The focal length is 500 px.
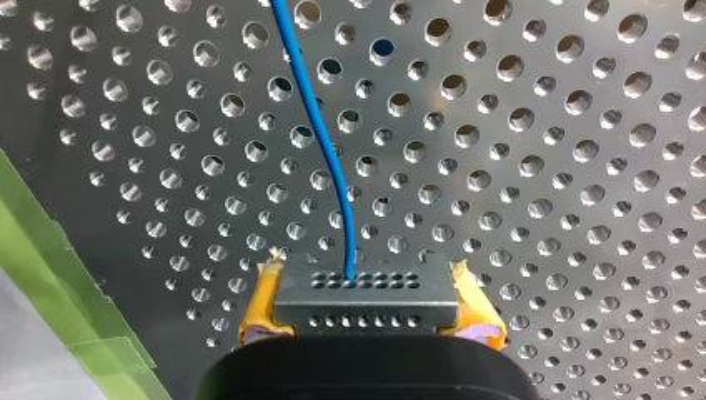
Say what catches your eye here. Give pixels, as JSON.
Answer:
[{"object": "black connector", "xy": [367, 295]}, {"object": "blue cable", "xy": [322, 140]}]

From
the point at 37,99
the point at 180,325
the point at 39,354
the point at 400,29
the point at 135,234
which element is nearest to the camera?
the point at 400,29

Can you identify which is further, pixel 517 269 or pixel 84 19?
pixel 517 269

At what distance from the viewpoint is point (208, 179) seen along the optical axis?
8.21 inches

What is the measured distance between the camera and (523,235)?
214mm

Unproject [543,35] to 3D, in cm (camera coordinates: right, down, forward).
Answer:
(6.4, -6.0, 17.0)

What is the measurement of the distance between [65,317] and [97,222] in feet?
0.226

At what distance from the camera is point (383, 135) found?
0.647ft

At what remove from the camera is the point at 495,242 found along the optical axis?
215 millimetres

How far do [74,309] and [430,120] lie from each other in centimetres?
20.1

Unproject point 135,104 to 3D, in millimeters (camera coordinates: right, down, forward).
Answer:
(-84, -42, 193)

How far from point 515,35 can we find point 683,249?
0.119 metres

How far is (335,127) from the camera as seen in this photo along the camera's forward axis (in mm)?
193

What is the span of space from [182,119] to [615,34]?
0.522 feet

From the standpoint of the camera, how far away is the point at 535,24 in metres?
0.171

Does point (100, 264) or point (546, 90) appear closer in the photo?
point (546, 90)

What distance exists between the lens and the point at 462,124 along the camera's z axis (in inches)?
7.40

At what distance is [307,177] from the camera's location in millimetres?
205
